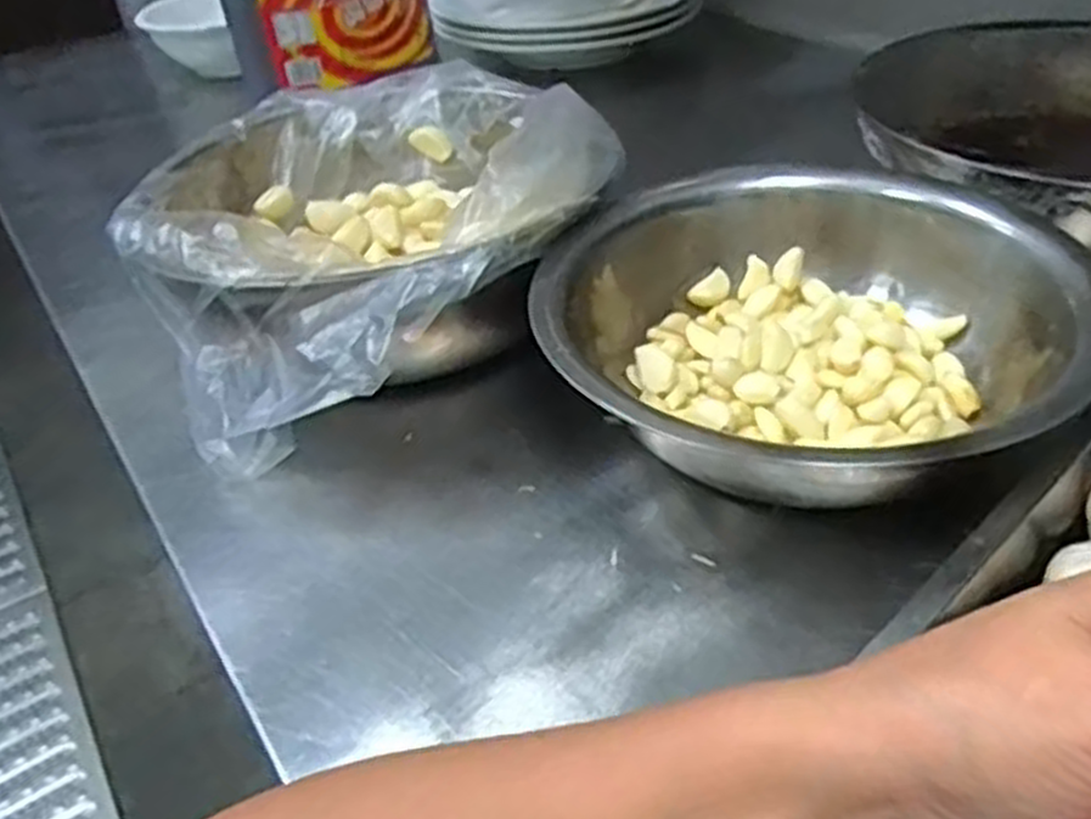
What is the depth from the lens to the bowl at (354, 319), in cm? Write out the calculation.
Opposite edges: (189, 428), (607, 122)
Physical span across the line of sight ≈ 32.6 cm
Span in pixels = √((607 - 189)² + (428 - 122)²) = 518 px
Focal length ≈ 960 px
Depth = focal length · physical span / span in pixels = 960 · 32.6 / 518 = 60.4 cm
